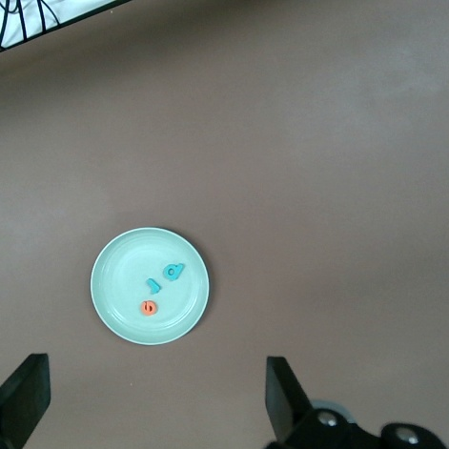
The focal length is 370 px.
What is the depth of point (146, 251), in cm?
62.9
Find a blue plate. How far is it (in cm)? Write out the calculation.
Pixel: (137, 256)
Opposite edges: (108, 244), (191, 327)
Size in pixels = √((191 - 108)² + (327 - 244)²) = 117 px
Actual size ≈ 19.7 cm
Depth = focal length · actual size / size in pixels = 370 · 19.7 / 117 = 62.3 cm
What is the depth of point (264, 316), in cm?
62.9
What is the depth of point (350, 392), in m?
0.627
